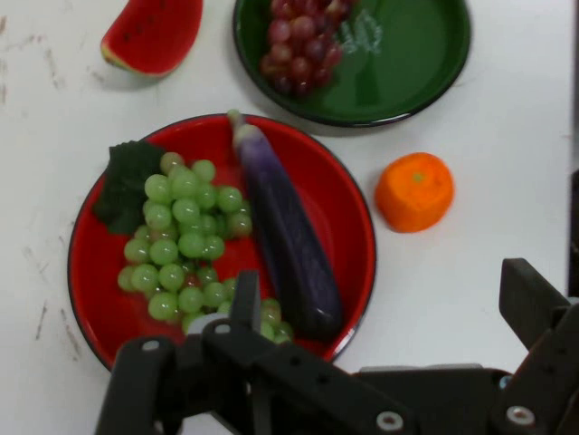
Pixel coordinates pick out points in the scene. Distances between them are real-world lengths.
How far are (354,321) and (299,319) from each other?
41 millimetres

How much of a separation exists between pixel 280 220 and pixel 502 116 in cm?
23.7

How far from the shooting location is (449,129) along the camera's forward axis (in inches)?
19.73

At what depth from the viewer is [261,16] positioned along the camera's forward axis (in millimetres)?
524

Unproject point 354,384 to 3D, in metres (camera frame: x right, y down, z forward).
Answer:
(0.012, 0.031, 0.103)

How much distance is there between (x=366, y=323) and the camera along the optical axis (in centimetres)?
44.3

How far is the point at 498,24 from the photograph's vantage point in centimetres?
54.0

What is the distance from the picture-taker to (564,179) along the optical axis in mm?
482

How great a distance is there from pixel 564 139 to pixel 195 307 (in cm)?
35.7

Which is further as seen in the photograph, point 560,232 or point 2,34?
point 2,34

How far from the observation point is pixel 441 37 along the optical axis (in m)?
0.52

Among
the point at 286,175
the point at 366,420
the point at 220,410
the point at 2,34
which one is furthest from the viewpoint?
the point at 2,34

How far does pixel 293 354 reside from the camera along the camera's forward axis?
11.5cm

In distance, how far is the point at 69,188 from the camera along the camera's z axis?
1.620 feet

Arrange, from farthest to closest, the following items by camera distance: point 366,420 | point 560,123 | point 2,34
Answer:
point 2,34 > point 560,123 > point 366,420

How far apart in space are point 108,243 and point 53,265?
52 millimetres

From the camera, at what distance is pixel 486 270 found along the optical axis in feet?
1.49

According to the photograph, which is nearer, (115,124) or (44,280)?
(44,280)

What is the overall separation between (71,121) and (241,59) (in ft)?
0.56

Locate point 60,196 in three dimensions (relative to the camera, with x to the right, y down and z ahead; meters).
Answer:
(-0.205, -0.018, 0.491)

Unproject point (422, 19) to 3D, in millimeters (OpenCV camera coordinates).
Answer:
(127, -190, 530)

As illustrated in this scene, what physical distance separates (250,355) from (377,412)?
0.121 feet

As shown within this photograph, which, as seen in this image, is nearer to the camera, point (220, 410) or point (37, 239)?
point (220, 410)
